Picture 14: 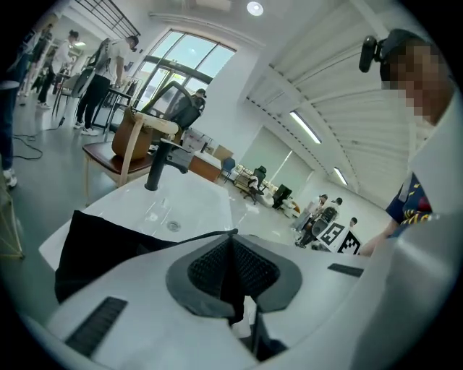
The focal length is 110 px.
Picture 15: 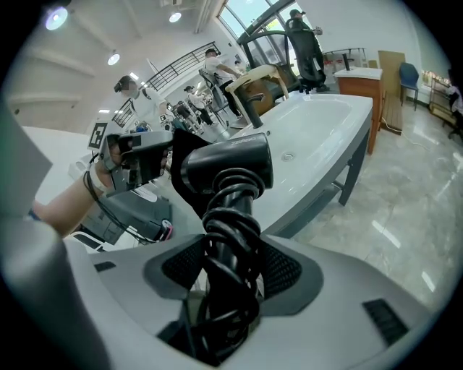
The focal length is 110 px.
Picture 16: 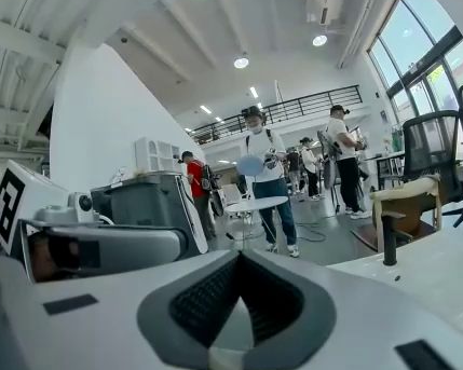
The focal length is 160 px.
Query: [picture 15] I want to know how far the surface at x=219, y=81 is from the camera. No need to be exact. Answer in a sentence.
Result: The distance from the camera to the surface at x=219, y=81 is 1.6 m.
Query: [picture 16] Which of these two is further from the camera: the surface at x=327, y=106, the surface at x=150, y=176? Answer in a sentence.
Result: Of the surface at x=327, y=106 and the surface at x=150, y=176, the camera is farther from the surface at x=327, y=106.
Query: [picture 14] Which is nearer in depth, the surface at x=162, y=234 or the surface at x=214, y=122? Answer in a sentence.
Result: Between the surface at x=162, y=234 and the surface at x=214, y=122, the one that comes first in depth is the surface at x=162, y=234.
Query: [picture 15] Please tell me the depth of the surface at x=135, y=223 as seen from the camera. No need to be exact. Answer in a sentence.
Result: The camera is separated from the surface at x=135, y=223 by 0.8 m.
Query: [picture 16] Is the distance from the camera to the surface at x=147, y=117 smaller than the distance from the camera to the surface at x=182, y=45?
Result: yes
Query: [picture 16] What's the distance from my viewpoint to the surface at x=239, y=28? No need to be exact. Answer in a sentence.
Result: The surface at x=239, y=28 sits 3.6 m from the camera.
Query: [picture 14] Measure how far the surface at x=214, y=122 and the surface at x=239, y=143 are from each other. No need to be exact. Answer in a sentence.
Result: The direct distance between the surface at x=214, y=122 and the surface at x=239, y=143 works out to 1.1 m.
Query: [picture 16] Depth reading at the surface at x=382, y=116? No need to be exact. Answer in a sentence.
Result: Measured from the camera, the surface at x=382, y=116 is 3.8 m away.
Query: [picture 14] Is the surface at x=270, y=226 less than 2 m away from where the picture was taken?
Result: no
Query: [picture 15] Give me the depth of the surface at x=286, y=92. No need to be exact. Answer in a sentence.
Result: The camera is separated from the surface at x=286, y=92 by 0.5 m.
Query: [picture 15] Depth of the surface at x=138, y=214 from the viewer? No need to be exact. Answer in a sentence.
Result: The camera sees the surface at x=138, y=214 at a depth of 0.9 m.
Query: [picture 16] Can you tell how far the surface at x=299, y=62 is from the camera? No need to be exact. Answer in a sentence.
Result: The range from the camera to the surface at x=299, y=62 is 4.8 m.
